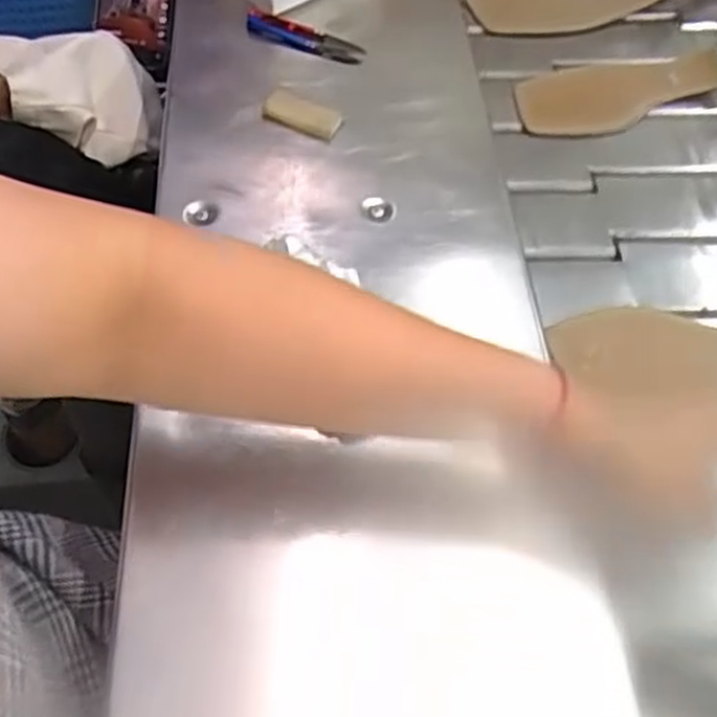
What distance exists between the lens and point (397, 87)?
0.630 m

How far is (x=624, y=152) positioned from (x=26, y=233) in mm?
525

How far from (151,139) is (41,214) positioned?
1.339 feet

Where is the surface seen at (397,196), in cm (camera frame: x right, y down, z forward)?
(2.5, -11.8, 57.1)

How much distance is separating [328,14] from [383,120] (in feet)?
0.515

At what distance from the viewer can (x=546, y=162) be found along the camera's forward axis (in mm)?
660

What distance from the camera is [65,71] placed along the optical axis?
2.100 feet

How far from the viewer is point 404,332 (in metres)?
0.376

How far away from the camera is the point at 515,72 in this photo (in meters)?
0.728

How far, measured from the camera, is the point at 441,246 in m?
0.558

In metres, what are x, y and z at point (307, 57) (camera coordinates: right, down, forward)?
(-0.044, -0.253, 0.646)

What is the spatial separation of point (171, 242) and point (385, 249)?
0.782 ft

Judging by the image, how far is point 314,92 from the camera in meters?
0.627

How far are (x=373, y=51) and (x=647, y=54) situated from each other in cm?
27.2

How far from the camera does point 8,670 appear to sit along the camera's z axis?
26.0 cm

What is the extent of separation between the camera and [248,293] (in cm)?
34.2

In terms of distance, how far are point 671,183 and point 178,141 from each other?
1.295 ft

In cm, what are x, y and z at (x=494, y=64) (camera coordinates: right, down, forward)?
(12.2, -27.3, 72.9)
